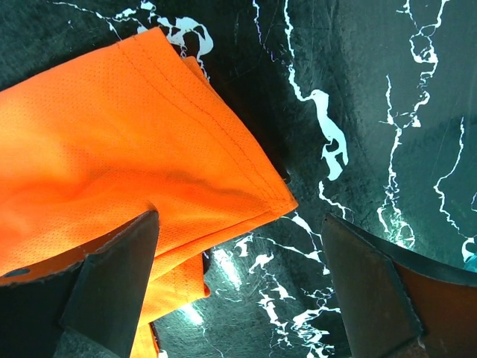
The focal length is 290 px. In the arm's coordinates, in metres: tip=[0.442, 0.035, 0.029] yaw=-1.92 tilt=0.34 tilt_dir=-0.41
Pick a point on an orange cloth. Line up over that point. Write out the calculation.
Orange cloth: pixel (120, 130)
Where the gripper would land: (237, 218)
Error right in the picture ≈ -0.054 m
Error up in the picture ≈ 0.044 m
Picture right, in the arm's axes = (cos(yaw), sin(yaw)) = (cos(-1.92), sin(-1.92)) = (-0.342, -0.940)
Picture up, in the arm's axes = (-sin(yaw), cos(yaw)) = (0.940, -0.342)
Move = error right × picture right + error up × picture up = -0.054 × (-0.342, -0.940) + 0.044 × (0.940, -0.342) = (0.060, 0.036) m
Target = tip + move = (0.442, 0.035) + (0.060, 0.036) = (0.502, 0.071) m
Length of the move = √(0.060² + 0.036²) = 0.070 m
Lined up before moving (within 0.02 m)? 0.070 ≥ 0.02, so no
